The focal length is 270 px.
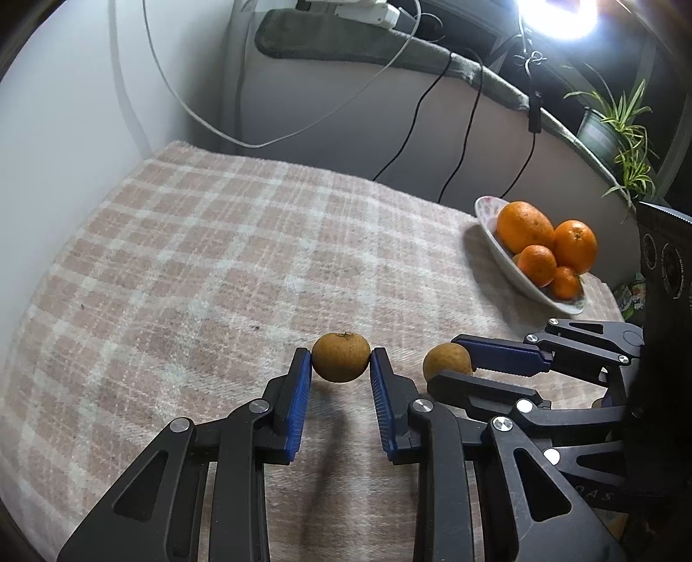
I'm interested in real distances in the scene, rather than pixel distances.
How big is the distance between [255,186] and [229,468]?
0.23m

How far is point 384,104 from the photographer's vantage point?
1.053ft

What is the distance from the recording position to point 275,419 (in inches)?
2.90

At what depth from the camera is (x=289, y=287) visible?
16.5 cm

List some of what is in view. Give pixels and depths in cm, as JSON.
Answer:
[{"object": "plaid cloth", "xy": [225, 260], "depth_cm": 16.5}]

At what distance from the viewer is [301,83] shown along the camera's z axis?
305 mm

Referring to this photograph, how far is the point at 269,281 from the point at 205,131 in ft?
1.11

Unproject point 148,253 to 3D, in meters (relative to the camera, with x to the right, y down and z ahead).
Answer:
(-0.136, -0.024, 0.150)

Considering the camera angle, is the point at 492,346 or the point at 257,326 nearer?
the point at 492,346

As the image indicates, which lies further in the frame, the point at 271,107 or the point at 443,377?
the point at 271,107

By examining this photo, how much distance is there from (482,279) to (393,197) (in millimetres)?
124

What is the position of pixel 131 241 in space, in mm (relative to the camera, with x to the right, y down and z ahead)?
(-157, -35, 152)

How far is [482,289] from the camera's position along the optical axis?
214 mm

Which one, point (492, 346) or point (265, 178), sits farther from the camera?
point (265, 178)

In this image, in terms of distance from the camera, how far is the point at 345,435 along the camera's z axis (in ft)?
0.38

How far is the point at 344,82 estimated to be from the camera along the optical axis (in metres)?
0.30

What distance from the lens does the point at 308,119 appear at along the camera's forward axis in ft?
1.16

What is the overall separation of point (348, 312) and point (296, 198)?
0.399ft
